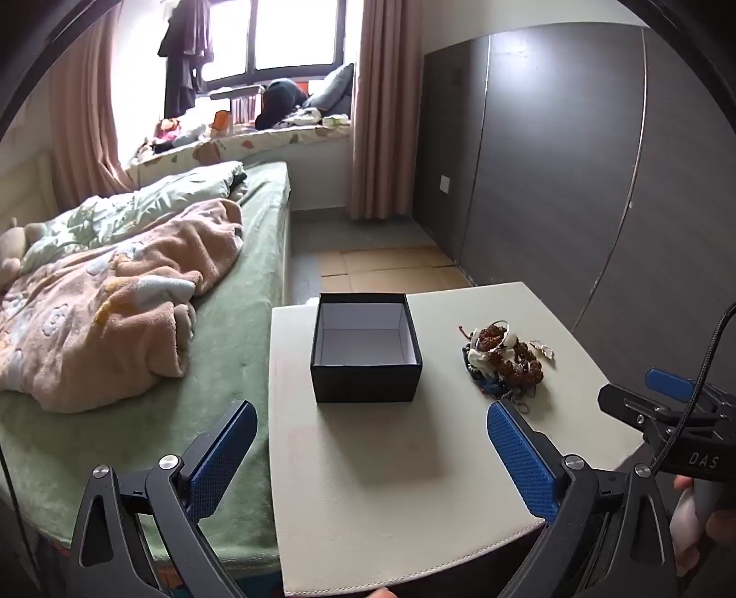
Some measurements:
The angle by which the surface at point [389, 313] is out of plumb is 1°.
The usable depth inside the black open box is 5.5 cm.
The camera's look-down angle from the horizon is 36°.
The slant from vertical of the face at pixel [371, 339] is 88°.
